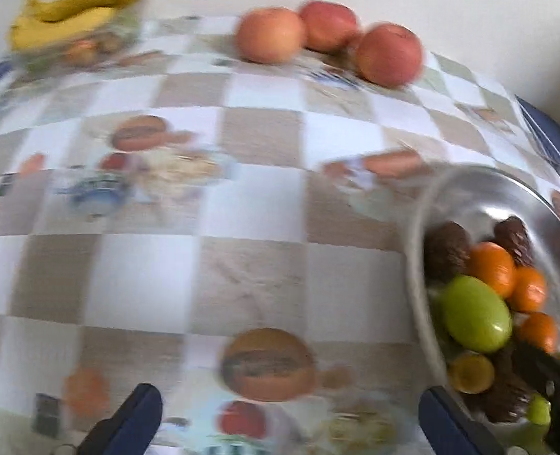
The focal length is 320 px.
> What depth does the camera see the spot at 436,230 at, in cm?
~18.6 centimeters.
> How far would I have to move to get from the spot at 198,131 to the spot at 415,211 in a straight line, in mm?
~170 millimeters.
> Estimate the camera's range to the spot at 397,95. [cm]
~30.6 centimeters.
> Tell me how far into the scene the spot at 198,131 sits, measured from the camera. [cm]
~23.7 centimeters.
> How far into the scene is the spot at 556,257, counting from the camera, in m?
~0.215 meters.
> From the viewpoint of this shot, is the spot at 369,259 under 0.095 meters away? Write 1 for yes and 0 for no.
0
